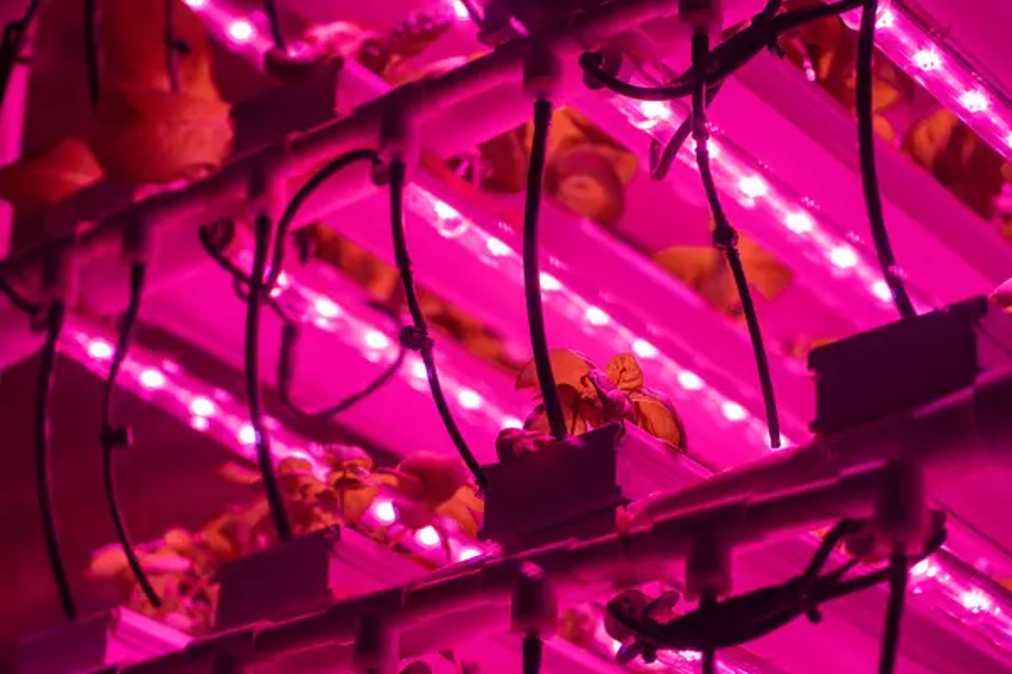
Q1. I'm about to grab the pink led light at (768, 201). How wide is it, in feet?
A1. about 0.1 ft

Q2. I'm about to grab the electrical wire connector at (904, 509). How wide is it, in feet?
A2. about 0.1 ft

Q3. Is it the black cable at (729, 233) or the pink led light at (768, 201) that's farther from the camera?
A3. the pink led light

